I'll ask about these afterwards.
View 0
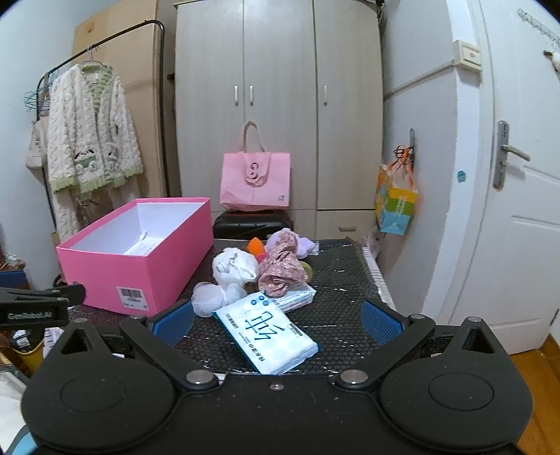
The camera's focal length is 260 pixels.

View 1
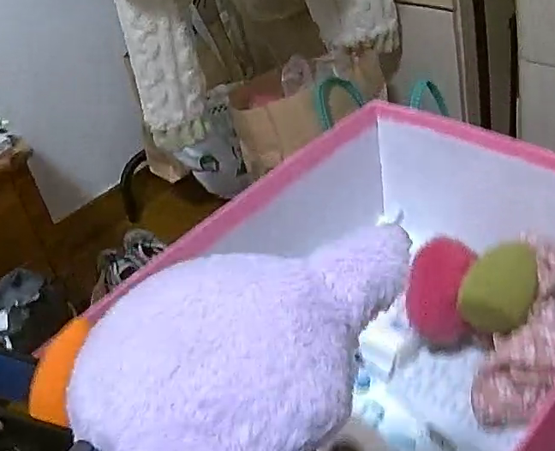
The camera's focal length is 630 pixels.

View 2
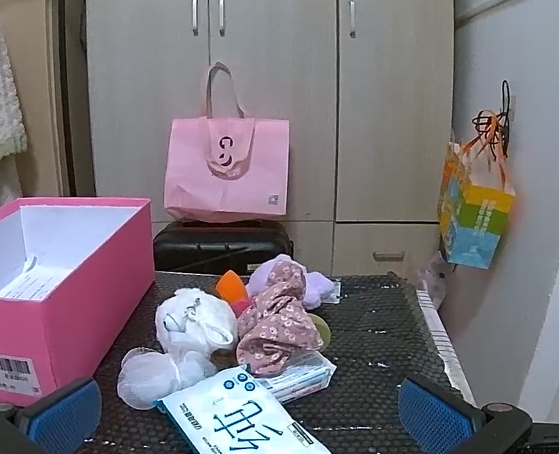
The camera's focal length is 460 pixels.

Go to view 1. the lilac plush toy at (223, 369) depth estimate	12.2 centimeters.
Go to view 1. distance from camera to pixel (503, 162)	37.6 centimeters.
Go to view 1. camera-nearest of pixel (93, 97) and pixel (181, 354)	Pixel (181, 354).
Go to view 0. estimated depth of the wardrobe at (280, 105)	113.0 centimeters.
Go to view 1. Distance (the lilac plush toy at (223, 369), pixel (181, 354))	1.0 centimeters.
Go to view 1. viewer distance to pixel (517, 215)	38.9 centimeters.
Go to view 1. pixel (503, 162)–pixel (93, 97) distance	142.0 centimeters.
